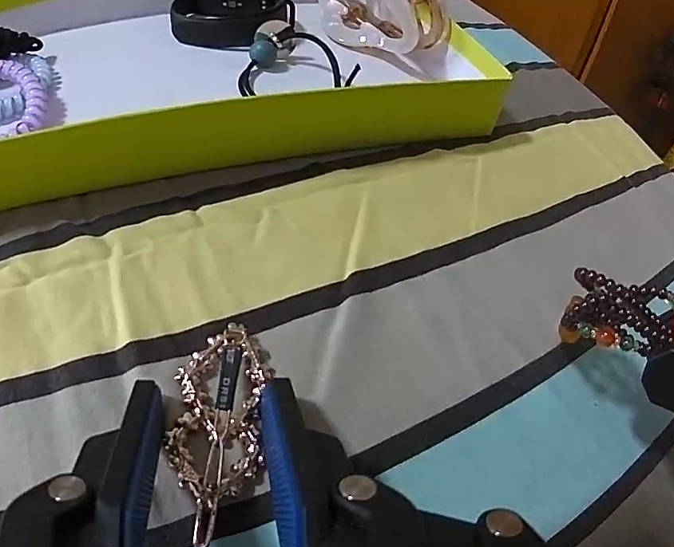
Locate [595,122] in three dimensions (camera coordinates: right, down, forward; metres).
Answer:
(0.166, -0.089, 0.266)

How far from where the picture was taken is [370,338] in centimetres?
14.9

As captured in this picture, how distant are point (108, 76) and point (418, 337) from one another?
17.9 centimetres

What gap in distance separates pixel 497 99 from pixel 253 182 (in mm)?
120

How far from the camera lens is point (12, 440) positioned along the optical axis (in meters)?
0.105

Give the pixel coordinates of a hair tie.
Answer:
(279, 57)

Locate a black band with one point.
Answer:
(228, 12)

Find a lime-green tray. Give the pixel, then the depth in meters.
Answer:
[185, 146], 0.159 meters

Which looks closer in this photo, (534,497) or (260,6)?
(534,497)

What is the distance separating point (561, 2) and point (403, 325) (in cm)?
86.0

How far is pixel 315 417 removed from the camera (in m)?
0.130

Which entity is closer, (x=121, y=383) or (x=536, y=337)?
(x=121, y=383)

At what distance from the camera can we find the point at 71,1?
0.215 meters

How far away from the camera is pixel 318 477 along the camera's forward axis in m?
0.086

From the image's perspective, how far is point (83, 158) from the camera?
5.63 inches

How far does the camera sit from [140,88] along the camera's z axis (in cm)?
19.8

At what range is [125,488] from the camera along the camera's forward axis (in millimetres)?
75

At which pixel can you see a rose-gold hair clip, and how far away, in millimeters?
(220,419), 122 millimeters

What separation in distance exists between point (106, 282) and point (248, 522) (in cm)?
8.4

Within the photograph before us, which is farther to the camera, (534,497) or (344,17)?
(344,17)

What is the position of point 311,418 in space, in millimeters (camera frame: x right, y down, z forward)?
(-6, 39, 130)
